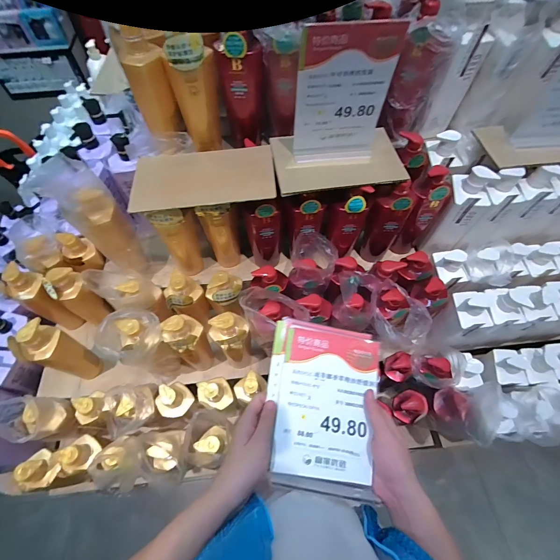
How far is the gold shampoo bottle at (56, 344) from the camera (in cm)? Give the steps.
Edge pixels: (8, 338), (105, 366)
True span ≈ 22.5 cm
Span in pixels = √((105 - 8)² + (366 - 338)²) = 101 px
Focal length ≈ 310 px
Depth = focal length × true span / span in pixels = 310 × 22.5 / 101 = 69.1 cm
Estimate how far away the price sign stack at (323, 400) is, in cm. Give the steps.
Edge pixels: (323, 325), (323, 493)
True span ≈ 25.1 cm
Span in pixels = 493 - 325 = 168 px
Depth = focal length × true span / span in pixels = 310 × 25.1 / 168 = 46.3 cm
